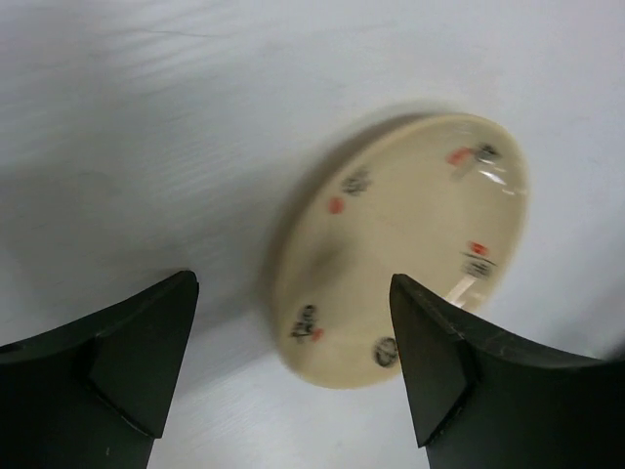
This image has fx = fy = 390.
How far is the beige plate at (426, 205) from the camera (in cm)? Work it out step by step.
True size ≈ 14.6 cm
Opposite edges: (278, 343), (517, 149)
Apparent size = √((517 − 278)² + (343 − 149)²) = 308 px
Distance from the camera = focal length × true size ÷ apparent size = 390 × 14.6 ÷ 308 = 18.5 cm
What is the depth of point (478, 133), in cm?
17.0
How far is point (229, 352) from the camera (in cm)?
17.7
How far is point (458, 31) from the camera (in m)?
0.153
